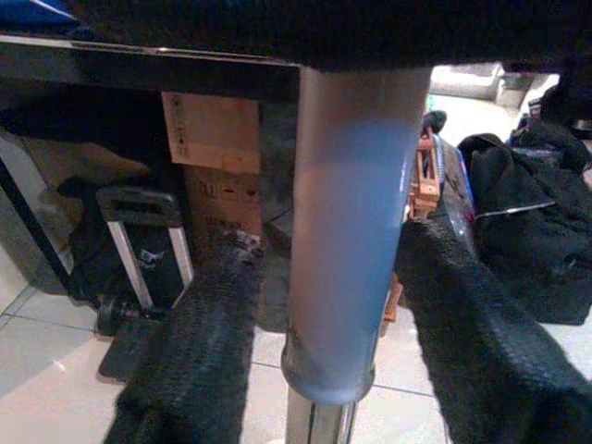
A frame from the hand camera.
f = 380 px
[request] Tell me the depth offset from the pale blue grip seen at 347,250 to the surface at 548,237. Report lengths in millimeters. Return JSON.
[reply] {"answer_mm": 749}
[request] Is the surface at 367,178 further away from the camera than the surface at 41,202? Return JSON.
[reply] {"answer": false}
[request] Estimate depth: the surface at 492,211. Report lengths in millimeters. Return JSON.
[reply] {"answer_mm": 886}
